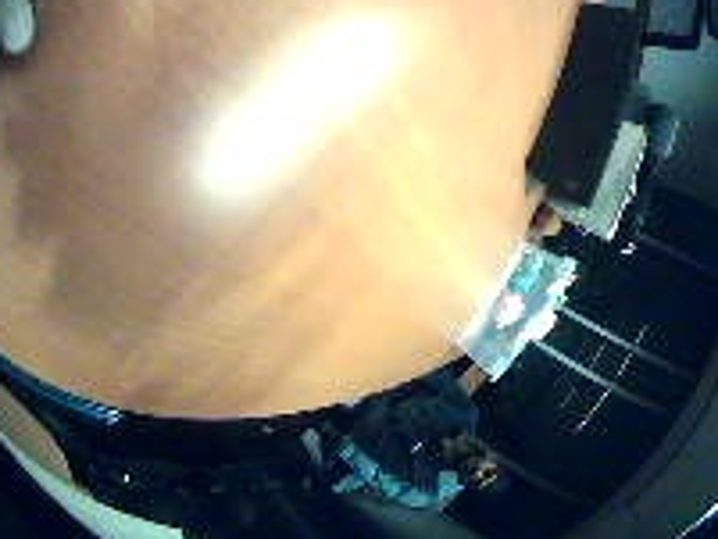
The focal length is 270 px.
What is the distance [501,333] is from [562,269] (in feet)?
0.895

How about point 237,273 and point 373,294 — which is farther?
point 373,294

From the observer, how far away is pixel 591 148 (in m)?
0.319

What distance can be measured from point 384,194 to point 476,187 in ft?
0.593

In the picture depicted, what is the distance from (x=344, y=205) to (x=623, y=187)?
0.788 meters

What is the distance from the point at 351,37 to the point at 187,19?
0.301 ft

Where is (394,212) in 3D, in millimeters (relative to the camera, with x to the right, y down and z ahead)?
(33, -51, 245)

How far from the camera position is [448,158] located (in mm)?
246

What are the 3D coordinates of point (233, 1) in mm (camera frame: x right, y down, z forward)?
(-63, -109, 72)

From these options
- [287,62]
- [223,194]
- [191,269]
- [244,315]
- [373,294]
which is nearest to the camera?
[287,62]

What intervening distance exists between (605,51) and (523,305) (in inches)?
28.82

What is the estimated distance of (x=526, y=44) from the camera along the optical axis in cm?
20.9

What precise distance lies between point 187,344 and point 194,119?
0.175 m

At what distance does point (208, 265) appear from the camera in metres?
0.168

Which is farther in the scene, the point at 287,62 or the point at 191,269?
the point at 191,269

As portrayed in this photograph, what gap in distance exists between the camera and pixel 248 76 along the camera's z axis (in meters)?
0.102

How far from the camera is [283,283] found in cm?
22.0

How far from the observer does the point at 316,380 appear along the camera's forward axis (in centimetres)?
38.6

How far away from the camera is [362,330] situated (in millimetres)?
367

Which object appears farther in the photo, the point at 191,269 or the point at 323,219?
the point at 323,219

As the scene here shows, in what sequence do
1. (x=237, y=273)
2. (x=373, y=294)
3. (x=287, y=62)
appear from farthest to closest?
(x=373, y=294)
(x=237, y=273)
(x=287, y=62)

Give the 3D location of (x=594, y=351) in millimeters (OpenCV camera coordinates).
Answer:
(4532, 2248, 4495)

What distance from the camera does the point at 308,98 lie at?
12.7cm
